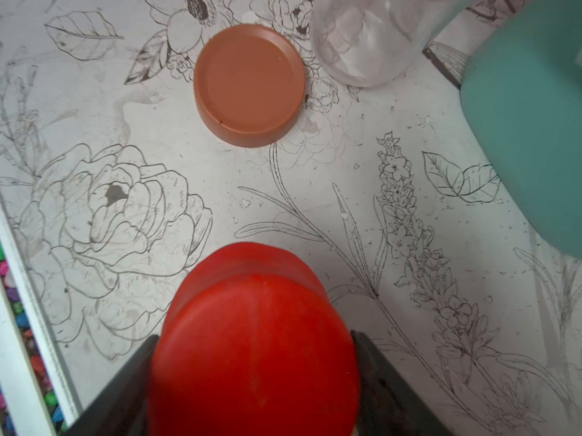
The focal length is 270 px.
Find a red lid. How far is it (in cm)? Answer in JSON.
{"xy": [255, 376], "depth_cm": 7.9}
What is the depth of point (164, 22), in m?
0.218
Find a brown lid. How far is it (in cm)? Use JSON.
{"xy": [250, 71], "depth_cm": 19.7}
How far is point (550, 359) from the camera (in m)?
0.200
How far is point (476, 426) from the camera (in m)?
0.192
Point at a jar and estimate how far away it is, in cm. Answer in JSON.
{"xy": [387, 3], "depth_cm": 13.9}
